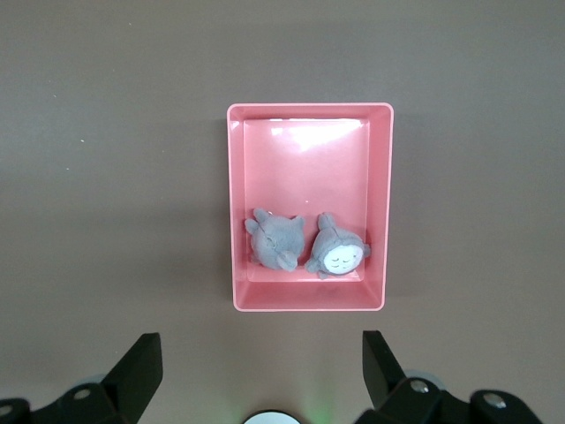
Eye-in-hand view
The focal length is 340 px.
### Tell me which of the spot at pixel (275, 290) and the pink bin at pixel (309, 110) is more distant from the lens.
spot at pixel (275, 290)

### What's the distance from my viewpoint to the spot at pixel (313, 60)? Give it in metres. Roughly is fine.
0.57

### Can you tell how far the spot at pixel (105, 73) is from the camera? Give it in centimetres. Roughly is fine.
58

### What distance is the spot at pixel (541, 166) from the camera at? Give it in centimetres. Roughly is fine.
60

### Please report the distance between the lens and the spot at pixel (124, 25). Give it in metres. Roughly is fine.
0.56

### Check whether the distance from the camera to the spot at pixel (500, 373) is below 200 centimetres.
Yep

